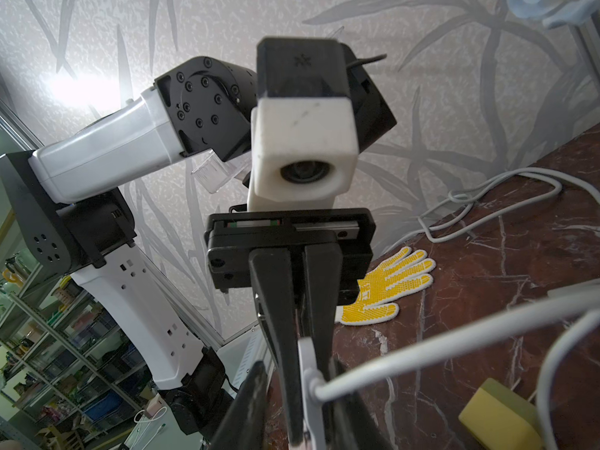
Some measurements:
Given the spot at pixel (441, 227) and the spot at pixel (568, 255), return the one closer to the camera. spot at pixel (568, 255)
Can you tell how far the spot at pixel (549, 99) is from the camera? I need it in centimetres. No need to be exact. 46
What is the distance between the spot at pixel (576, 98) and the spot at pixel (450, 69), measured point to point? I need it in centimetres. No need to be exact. 22
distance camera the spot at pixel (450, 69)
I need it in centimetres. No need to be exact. 47
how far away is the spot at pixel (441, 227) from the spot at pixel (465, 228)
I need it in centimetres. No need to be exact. 6
